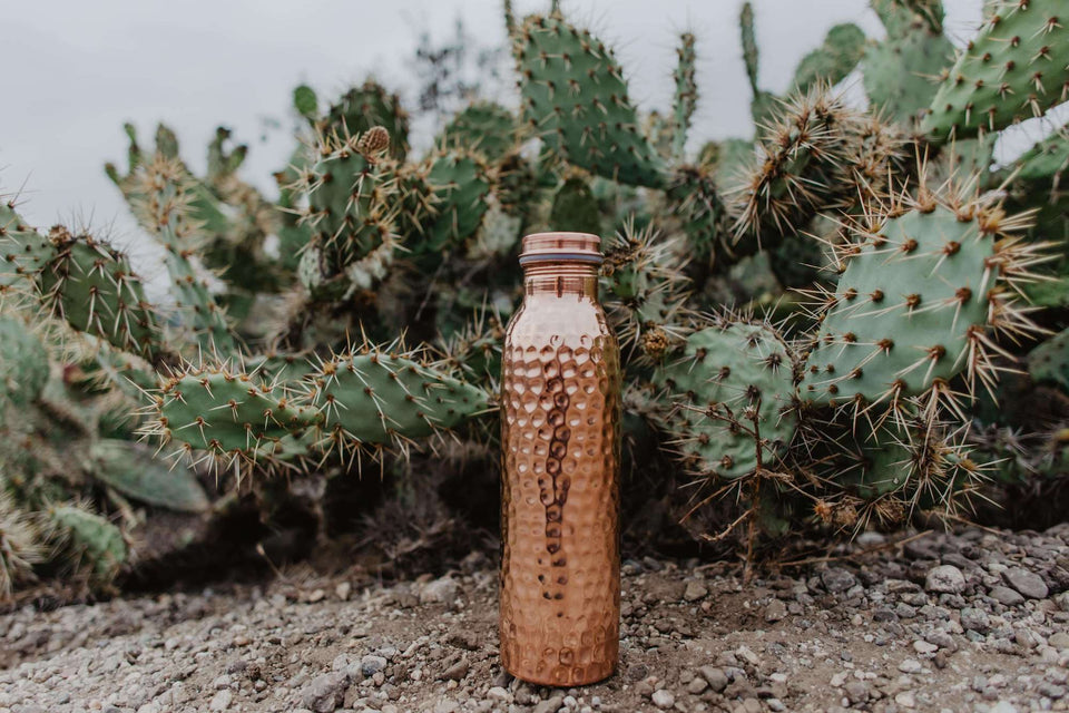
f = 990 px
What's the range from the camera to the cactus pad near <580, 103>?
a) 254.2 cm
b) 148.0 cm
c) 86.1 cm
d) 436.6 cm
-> c) 86.1 cm
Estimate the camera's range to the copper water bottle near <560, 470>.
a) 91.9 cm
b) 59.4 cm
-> b) 59.4 cm
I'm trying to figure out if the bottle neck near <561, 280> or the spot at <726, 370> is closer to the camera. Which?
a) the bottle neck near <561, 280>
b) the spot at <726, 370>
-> a) the bottle neck near <561, 280>
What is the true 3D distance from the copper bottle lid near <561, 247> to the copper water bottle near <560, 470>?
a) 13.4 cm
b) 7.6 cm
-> a) 13.4 cm
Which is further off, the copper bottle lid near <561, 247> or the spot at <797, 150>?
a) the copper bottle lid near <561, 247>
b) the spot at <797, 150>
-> b) the spot at <797, 150>
